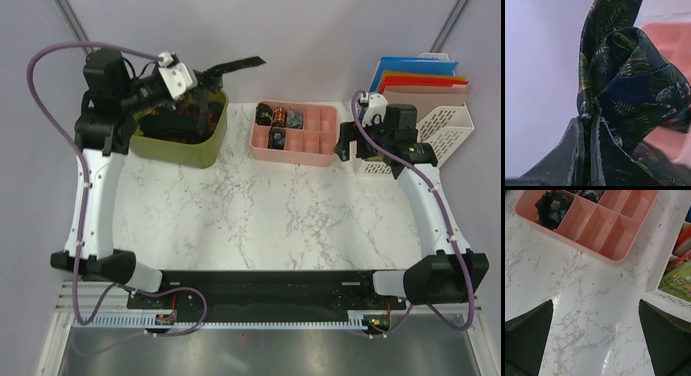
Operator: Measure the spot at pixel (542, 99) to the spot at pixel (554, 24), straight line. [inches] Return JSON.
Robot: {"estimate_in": 6.8}
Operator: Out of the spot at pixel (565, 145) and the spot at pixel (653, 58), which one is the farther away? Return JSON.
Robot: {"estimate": "spot at pixel (653, 58)"}
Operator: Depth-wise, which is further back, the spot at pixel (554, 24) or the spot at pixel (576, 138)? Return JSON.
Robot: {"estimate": "spot at pixel (554, 24)"}
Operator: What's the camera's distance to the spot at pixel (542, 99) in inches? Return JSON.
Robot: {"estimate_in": 27.2}
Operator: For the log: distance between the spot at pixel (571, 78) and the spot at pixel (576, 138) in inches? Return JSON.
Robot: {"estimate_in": 25.2}
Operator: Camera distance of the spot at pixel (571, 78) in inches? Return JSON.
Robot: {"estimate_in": 29.5}
